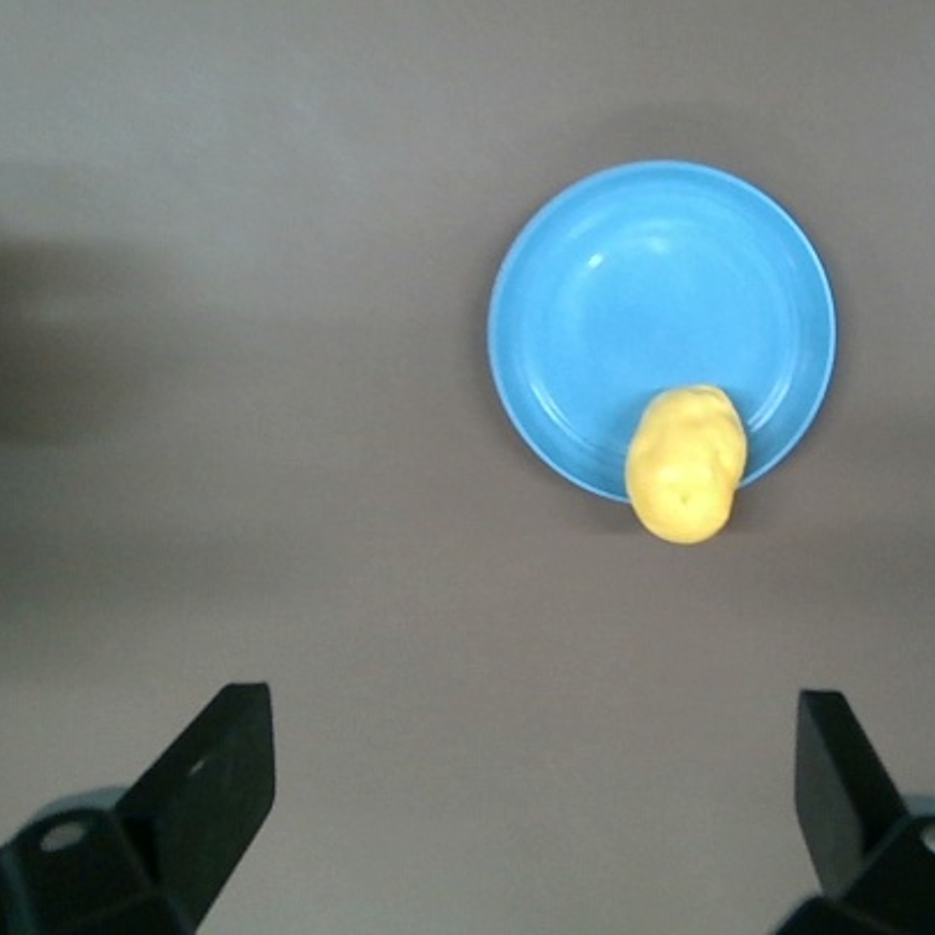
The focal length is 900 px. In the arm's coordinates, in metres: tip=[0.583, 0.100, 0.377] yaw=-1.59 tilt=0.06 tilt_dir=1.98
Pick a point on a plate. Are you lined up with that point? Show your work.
Plate: at (659, 278)
Where the gripper would land: (610, 395)
Error right in the image ≈ 0.031 m
Error up in the image ≈ 0.070 m
Image right, in the arm's axes = (cos(yaw), sin(yaw)) = (cos(-1.59), sin(-1.59)) = (-0.019, -1.000)
Image up, in the arm's axes = (-sin(yaw), cos(yaw)) = (1.000, -0.019)
Move = error right × image right + error up × image up = 0.031 × (-0.019, -1.000) + 0.070 × (1.000, -0.019) = (0.069, -0.032) m
New position = tip + move = (0.583, 0.100) + (0.069, -0.032) = (0.652, 0.068) m
Distance to move = √(0.069² + (-0.032)²) = 0.076 m
Lined up (within 0.02 m)? 0.076 ≥ 0.02, so no
